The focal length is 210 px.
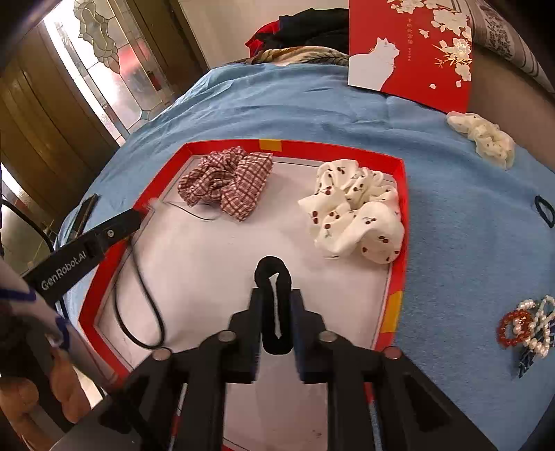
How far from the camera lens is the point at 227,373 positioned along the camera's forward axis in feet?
0.208

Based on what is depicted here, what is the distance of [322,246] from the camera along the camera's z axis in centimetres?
13.0

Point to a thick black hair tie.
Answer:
[276, 305]

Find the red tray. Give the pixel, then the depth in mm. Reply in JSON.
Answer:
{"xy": [404, 199], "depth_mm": 136}

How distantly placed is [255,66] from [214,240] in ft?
1.665

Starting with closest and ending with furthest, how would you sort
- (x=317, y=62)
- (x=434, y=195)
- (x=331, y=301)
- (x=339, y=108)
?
(x=331, y=301) → (x=434, y=195) → (x=339, y=108) → (x=317, y=62)

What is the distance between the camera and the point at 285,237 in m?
0.166

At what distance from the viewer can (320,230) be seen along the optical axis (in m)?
0.130

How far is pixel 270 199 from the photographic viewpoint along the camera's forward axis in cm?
19.0

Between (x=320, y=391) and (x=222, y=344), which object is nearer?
(x=222, y=344)

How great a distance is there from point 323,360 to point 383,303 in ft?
0.249

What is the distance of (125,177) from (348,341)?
42.3 centimetres

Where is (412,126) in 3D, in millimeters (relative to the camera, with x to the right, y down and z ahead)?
(189, -152, 217)

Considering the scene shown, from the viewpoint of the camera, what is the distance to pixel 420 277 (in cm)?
12.9

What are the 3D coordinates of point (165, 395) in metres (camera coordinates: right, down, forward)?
(-0.035, 0.051, 0.048)

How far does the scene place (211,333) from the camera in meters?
0.139

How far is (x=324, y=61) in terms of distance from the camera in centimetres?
36.8

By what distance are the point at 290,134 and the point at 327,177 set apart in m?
0.129

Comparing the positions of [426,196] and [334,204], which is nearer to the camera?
[334,204]
